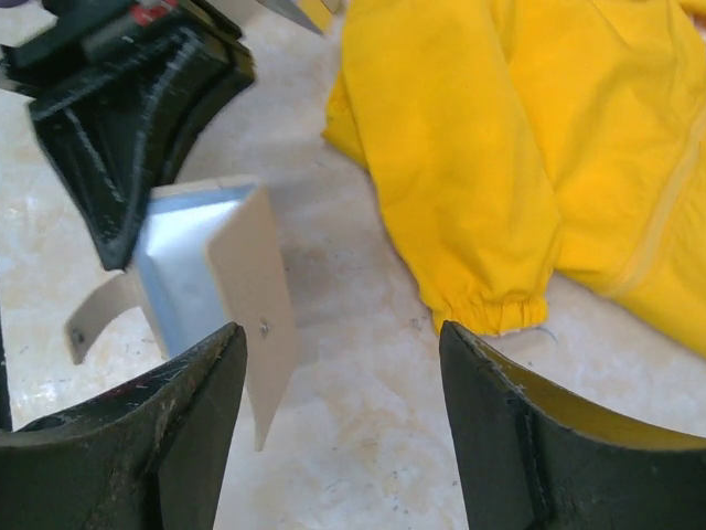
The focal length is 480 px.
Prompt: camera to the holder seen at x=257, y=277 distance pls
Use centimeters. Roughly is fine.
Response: 23 centimeters

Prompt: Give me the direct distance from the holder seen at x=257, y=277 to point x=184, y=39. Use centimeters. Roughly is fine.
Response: 11 centimeters

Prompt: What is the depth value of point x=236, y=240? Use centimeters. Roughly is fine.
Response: 22 centimeters

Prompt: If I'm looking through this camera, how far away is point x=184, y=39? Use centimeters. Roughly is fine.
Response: 20 centimeters

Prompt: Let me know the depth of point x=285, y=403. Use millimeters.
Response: 315 millimeters

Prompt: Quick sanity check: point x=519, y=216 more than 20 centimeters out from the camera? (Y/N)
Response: Y

